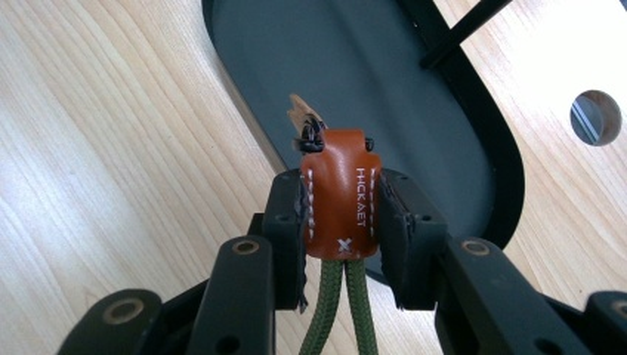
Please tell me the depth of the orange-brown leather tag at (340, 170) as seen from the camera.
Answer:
Depth: 0.095 m.
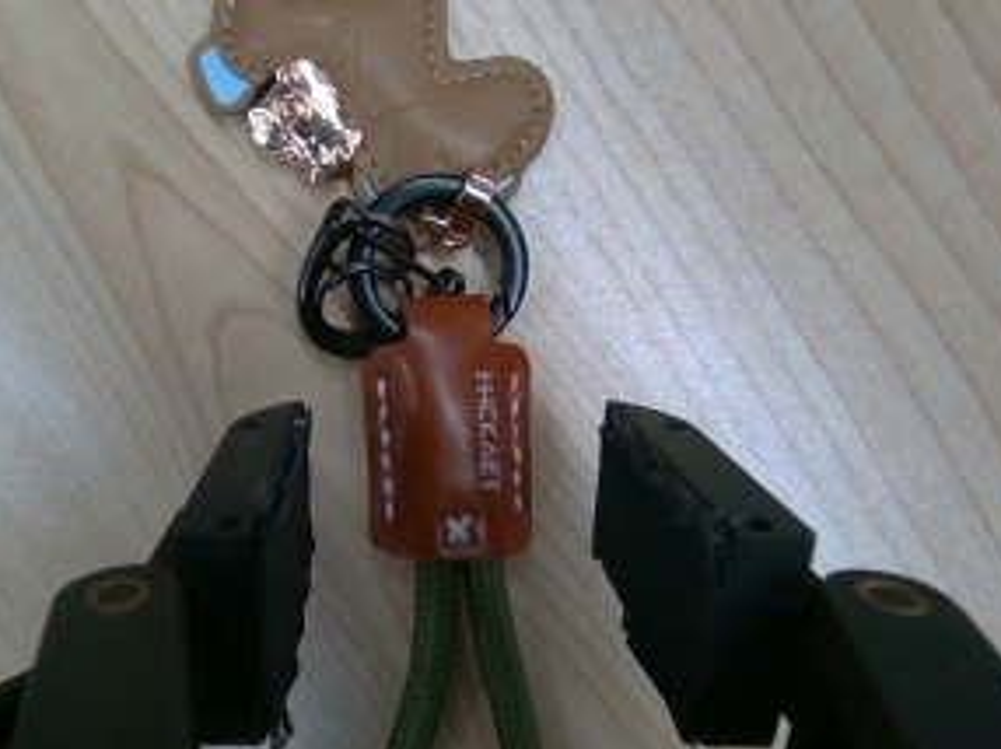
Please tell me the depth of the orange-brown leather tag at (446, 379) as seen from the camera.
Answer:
Depth: 0.113 m.
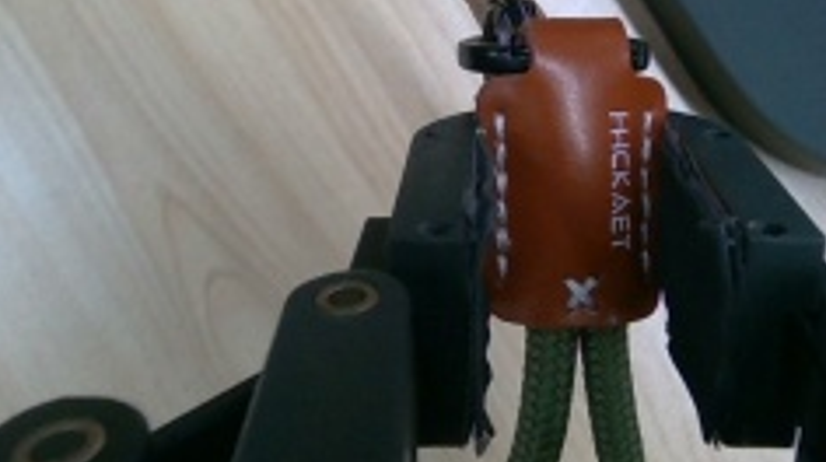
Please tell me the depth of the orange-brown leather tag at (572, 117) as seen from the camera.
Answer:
Depth: 0.095 m.
